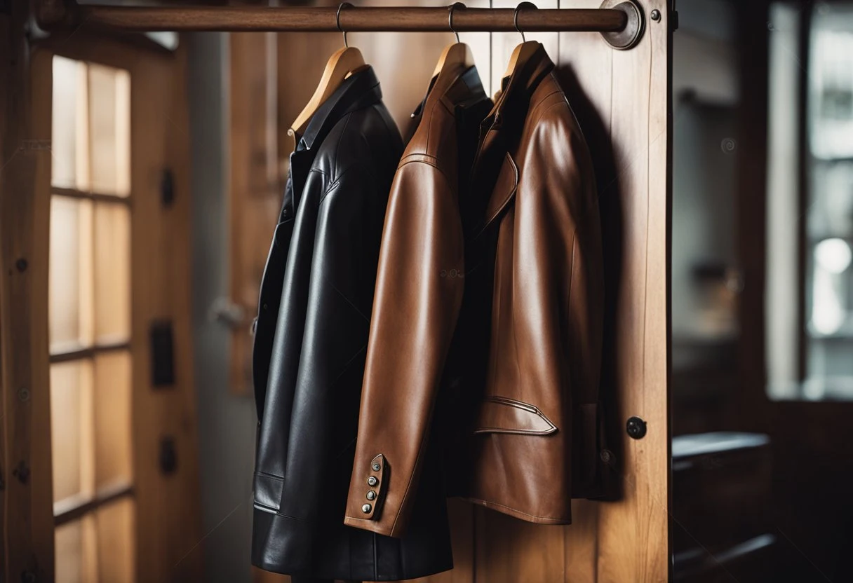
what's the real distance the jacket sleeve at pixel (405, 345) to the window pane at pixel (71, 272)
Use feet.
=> 2.7
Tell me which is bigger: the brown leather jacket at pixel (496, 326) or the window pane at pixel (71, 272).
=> brown leather jacket
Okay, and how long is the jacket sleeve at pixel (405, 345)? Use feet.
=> 1.9
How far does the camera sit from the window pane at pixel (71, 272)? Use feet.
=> 5.8
